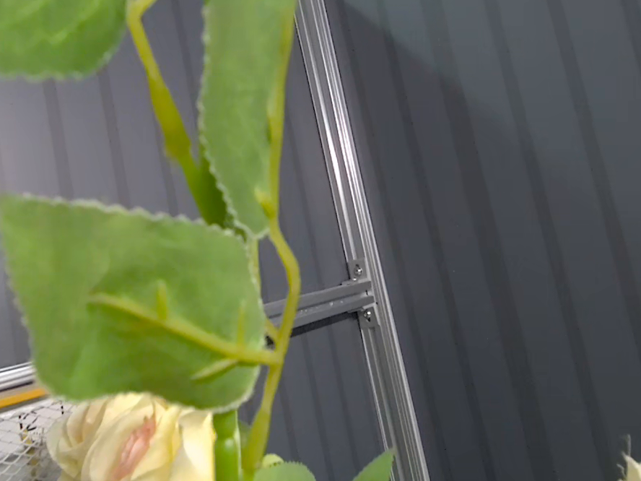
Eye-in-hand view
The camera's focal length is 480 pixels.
[INFO] viewer distance to the spot at 373,221: 68.2 cm
[INFO] viewer distance to the spot at 320,45: 68.6 cm
[INFO] viewer distance to the spot at 585,407: 57.3 cm
[INFO] viewer distance to the spot at 530,394: 59.9 cm
[INFO] viewer distance to the spot at 93,153: 40.8 cm
[INFO] viewer distance to the spot at 467,320: 62.8 cm
